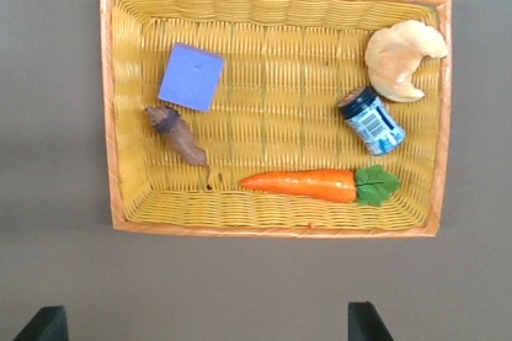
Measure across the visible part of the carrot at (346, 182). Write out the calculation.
Physical size ≈ 17.2 cm
Edges: (258, 174), (398, 187)
Size in pixels = sqrt((398 - 258)^2 + (187 - 174)^2) = 141 px
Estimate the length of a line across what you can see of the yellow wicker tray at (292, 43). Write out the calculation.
Physical size ≈ 39.2 cm
Edges: (105, 107), (448, 118)
Size in pixels = sqrt((448 - 105)^2 + (118 - 107)^2) = 343 px
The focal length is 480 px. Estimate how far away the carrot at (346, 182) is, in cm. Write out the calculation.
Depth = focal length * physical size / size in pixels = 480 * 17.2 / 141 = 58.6 cm
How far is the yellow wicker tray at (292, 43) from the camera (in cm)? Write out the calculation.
Depth = focal length * physical size / size in pixels = 480 * 39.2 / 343 = 54.9 cm
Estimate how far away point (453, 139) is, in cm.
61.7
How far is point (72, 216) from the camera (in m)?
0.619
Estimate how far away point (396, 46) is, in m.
0.539
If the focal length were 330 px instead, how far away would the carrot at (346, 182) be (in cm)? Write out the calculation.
Depth = focal length * physical size / size in pixels = 330 * 17.2 / 141 = 40.3 cm
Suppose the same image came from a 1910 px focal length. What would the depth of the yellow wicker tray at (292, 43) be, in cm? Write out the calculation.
Depth = focal length * physical size / size in pixels = 1910 * 39.2 / 343 = 218.3 cm
